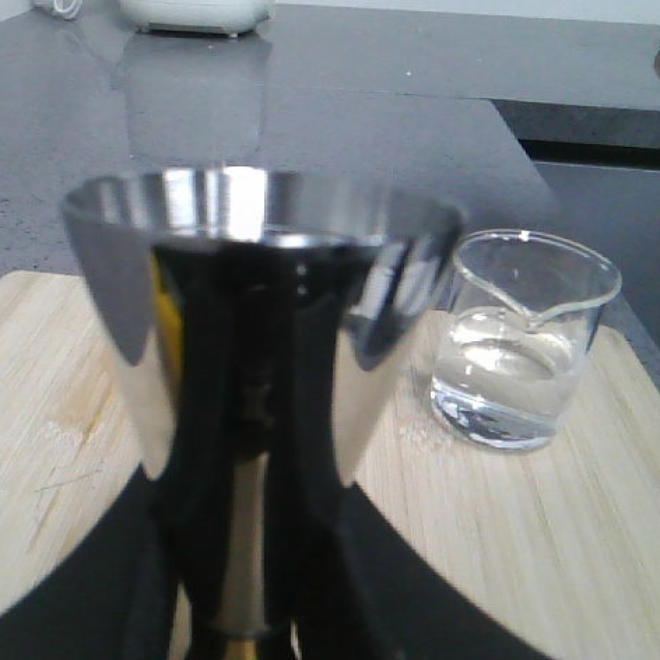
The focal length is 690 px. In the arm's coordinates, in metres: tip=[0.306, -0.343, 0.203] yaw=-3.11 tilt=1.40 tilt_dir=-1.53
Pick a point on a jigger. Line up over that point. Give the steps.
Jigger: pixel (259, 295)
Where the gripper would land: below the picture
Gap right in the picture ≈ 0.002 m
Gap up in the picture ≈ -0.030 m (measured in the arm's xy plane; from this camera angle, the point appears above the landing spot)
Picture right, in the arm's axes = (cos(yaw), sin(yaw)) = (cos(-3.11), sin(-3.11)) = (-1.000, -0.032)
Picture up, in the arm's axes = (-sin(yaw), cos(yaw)) = (0.032, -1.000)
Move = gap right · picture right + gap up · picture up = 0.002 · (-1.000, -0.032) + (-0.030) · (0.032, -1.000) = (-0.003, 0.030) m
New position = tip + move = (0.306, -0.343) + (-0.003, 0.030) = (0.303, -0.313) m
Length of the move = √((-0.003)² + 0.030²) = 0.030 m
Lined up before moving (within 0.02 m)? 0.030 ≥ 0.02, so no
